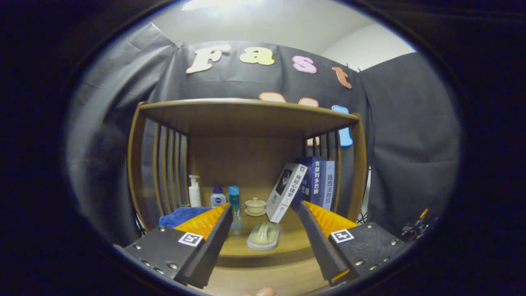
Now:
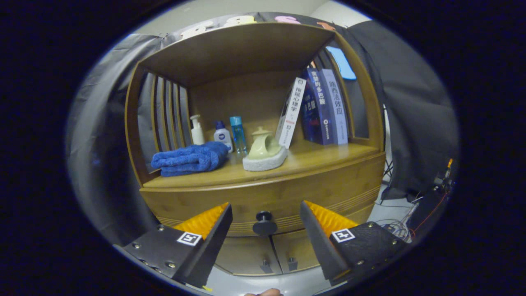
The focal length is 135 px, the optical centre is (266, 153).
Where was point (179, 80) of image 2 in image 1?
[181, 130]
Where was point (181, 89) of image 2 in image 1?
[182, 137]
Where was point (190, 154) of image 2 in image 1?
hidden
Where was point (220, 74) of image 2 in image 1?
[225, 133]
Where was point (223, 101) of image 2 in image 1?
[223, 161]
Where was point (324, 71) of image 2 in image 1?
[327, 163]
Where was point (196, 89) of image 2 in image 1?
[196, 138]
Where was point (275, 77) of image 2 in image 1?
[277, 143]
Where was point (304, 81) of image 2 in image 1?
[305, 168]
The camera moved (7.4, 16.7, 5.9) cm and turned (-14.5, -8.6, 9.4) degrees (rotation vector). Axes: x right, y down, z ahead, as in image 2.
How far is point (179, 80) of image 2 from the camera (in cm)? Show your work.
Match in image 1: (181, 130)
Lens distortion: too large to triangulate
Depth by eye ~ 36.6 cm
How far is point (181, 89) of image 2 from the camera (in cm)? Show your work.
Match in image 1: (182, 137)
Lens distortion: too large to triangulate
Depth by eye ~ 42.1 cm
